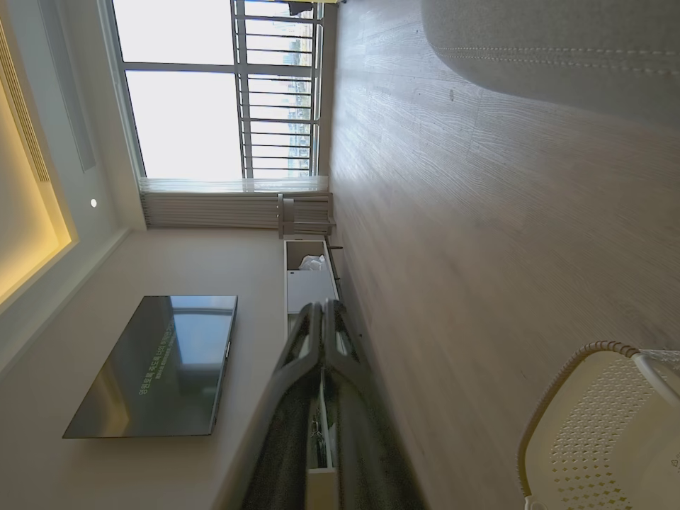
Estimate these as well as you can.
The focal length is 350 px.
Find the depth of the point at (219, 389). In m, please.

By my estimate, the point at (219, 389) is 1.94 m from the camera.

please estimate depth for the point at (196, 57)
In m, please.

Seen from the camera, the point at (196, 57) lies at a depth of 3.21 m.

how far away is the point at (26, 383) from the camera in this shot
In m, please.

Looking through the camera, the point at (26, 383) is about 1.97 m away.

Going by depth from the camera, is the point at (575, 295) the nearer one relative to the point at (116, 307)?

yes

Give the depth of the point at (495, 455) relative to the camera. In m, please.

Seen from the camera, the point at (495, 455) lies at a depth of 0.86 m.

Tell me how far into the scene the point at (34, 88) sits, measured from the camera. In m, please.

Seen from the camera, the point at (34, 88) lies at a depth of 2.38 m.

